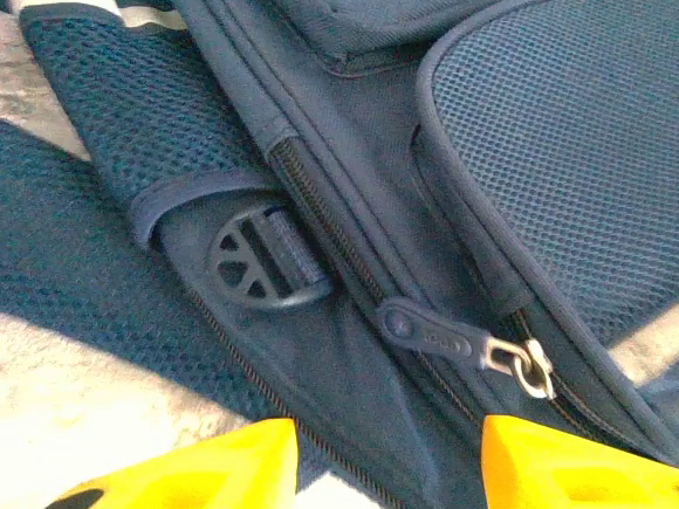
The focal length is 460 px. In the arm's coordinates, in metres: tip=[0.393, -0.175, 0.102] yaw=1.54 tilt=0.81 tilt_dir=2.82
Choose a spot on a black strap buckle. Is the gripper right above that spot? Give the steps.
Black strap buckle: at (259, 262)
Spot straight below the gripper: (350, 439)
Offset right in the image ≈ -0.028 m
Offset up in the image ≈ 0.046 m
Image right, in the arm's axes = (cos(yaw), sin(yaw)) = (cos(1.54), sin(1.54)) = (0.031, 1.000)
Image up, in the arm's axes = (-sin(yaw), cos(yaw)) = (-1.000, 0.031)
Move = offset right × image right + offset up × image up = -0.028 × (0.031, 1.000) + 0.046 × (-1.000, 0.031) = (-0.047, -0.027) m
New position = tip + move = (0.393, -0.175) + (-0.047, -0.027) = (0.346, -0.202) m
Length of the move = √((-0.047)² + (-0.027)²) = 0.054 m
Lined up (within 0.02 m)? 0.054 ≥ 0.02, so no
